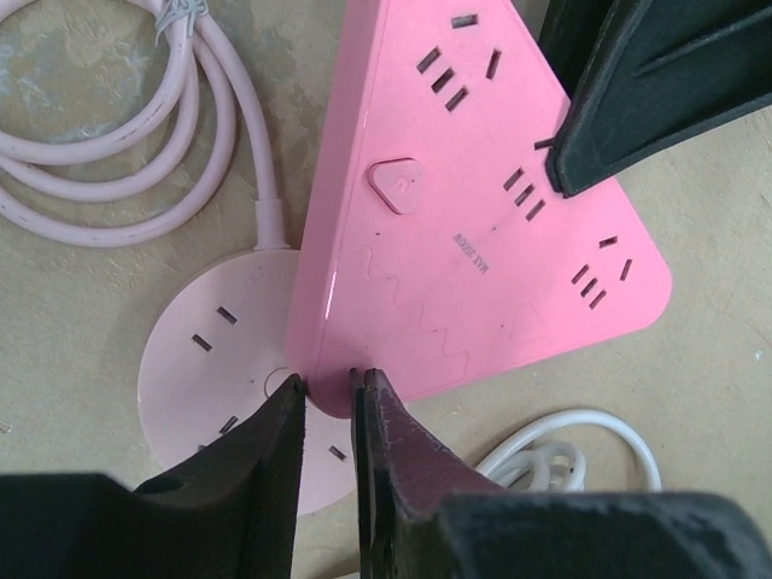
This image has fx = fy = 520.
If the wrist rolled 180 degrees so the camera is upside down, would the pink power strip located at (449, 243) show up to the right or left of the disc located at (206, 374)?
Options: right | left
left
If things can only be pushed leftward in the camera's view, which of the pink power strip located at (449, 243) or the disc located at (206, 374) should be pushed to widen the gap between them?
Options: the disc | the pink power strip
the disc
